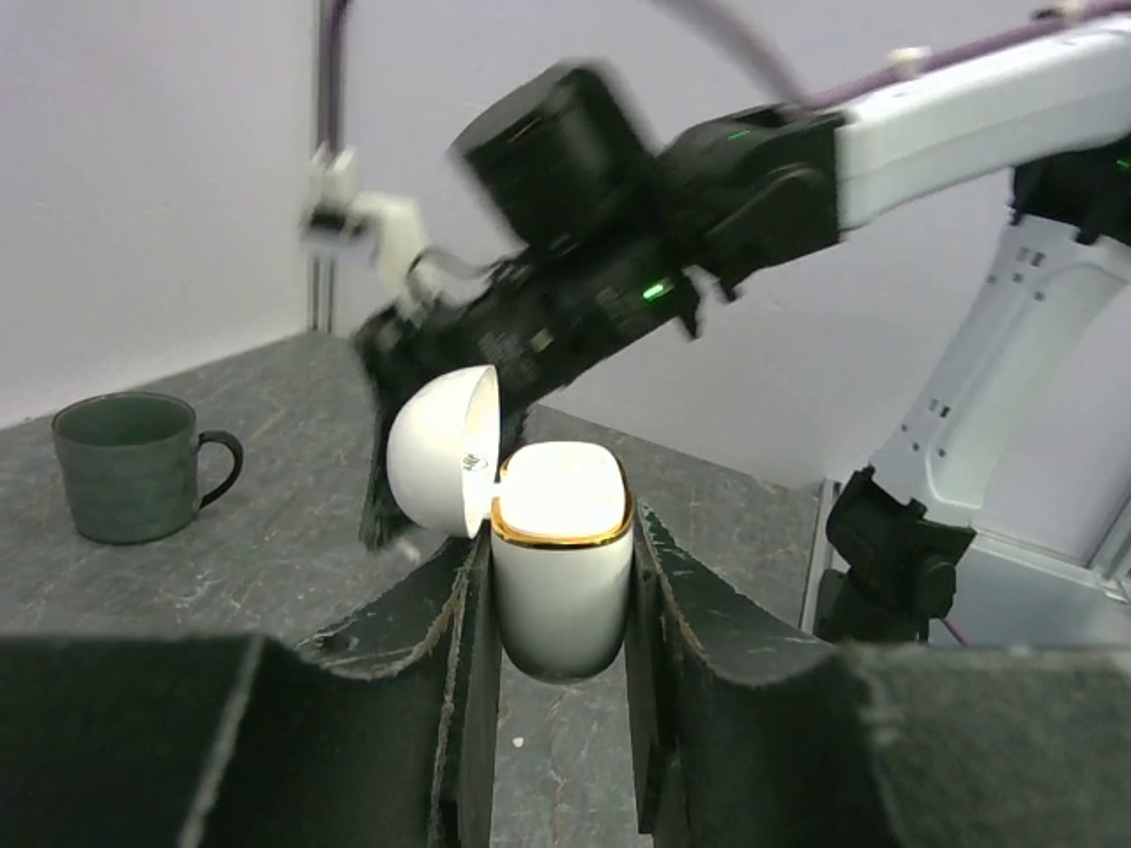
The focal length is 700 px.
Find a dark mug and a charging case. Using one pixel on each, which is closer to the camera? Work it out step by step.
Dark mug: at (133, 463), depth: about 48.0 cm
Charging case: at (561, 557), depth: about 10.1 cm
Depths: 10.1 < 48.0
Answer: charging case
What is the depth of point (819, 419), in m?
0.79
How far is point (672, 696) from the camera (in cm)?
7.4
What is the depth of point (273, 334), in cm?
94.0
